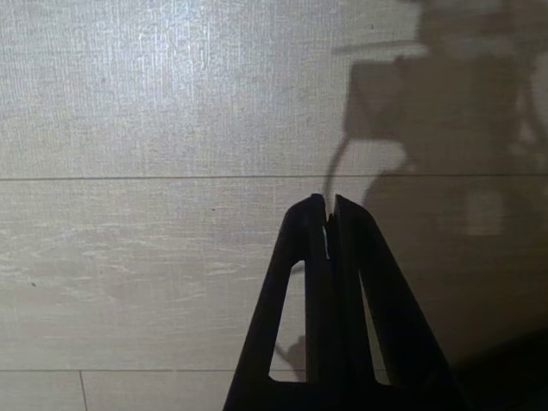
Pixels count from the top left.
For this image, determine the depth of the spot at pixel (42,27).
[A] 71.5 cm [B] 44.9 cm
B
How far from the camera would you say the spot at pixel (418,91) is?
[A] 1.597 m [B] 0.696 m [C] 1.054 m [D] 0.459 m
D
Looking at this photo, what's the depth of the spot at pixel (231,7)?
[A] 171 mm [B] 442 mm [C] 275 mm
B
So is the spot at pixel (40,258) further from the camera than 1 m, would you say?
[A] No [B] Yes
A
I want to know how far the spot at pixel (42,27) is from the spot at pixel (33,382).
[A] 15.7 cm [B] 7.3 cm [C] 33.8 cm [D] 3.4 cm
C
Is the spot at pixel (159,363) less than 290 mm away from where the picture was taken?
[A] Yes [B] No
B
